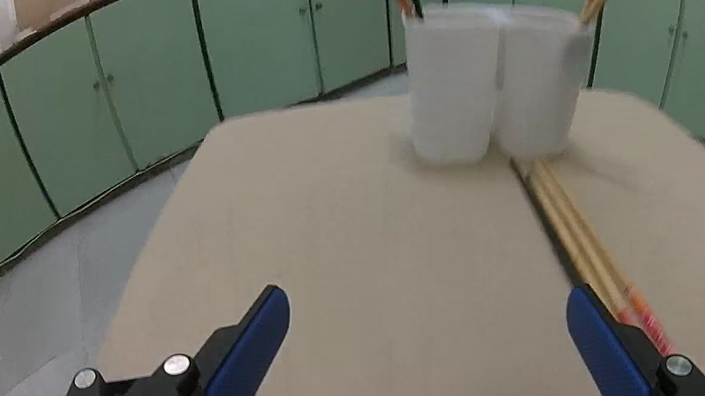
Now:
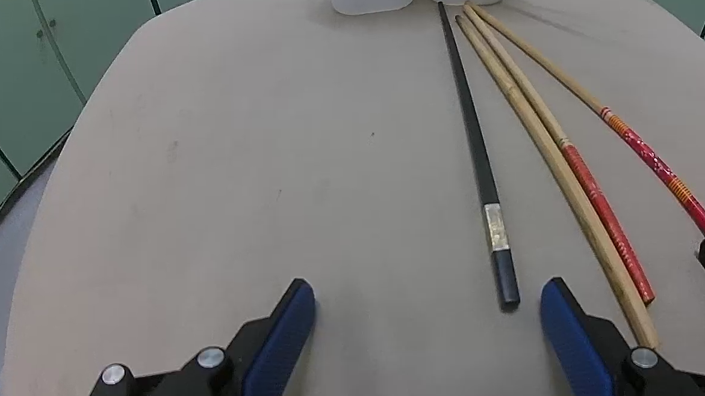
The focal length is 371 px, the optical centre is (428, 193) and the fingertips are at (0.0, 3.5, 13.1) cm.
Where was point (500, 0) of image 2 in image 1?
[563, 152]
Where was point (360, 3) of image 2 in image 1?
[441, 153]
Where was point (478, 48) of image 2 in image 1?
[549, 211]
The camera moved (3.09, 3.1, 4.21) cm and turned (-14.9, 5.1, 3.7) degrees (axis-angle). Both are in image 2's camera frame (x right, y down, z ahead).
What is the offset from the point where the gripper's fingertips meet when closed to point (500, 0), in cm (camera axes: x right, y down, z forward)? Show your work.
Same point in image 1: (563, 152)
Lens distortion: too large to triangulate
Depth by eye ≈ 27.4 cm
Right of the camera ≈ 6.0 cm
Down from the camera ≈ -16.0 cm
From the fingertips = (right, down, depth) - fingertips = (6.0, -16.0, 27.4) - (0.0, 3.5, 13.1) = (6.0, -19.5, 14.3) cm
Between the fingers? no
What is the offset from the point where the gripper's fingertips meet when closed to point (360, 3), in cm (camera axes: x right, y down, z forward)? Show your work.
Same point in image 1: (441, 153)
Lens distortion: too large to triangulate
Depth by eye ≈ 24.9 cm
Right of the camera ≈ -5.1 cm
Down from the camera ≈ -14.3 cm
From the fingertips = (right, down, depth) - fingertips = (-5.1, -14.3, 24.9) - (0.0, 3.5, 13.1) = (-5.1, -17.8, 11.8) cm
Between the fingers? no
